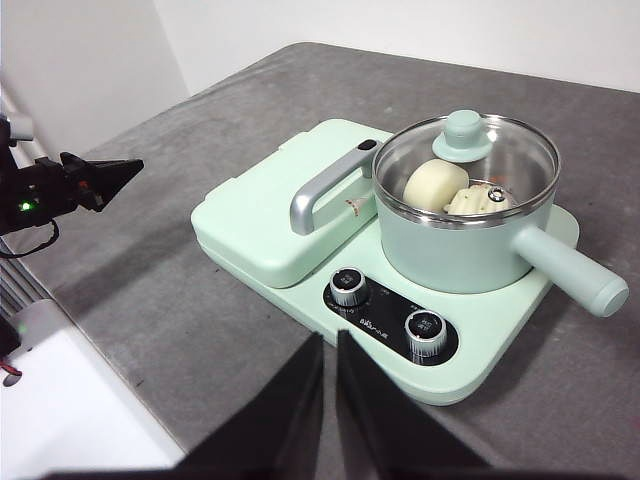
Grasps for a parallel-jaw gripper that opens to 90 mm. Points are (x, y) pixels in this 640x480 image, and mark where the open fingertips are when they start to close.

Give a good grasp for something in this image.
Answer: [[393, 335], [460, 338]]

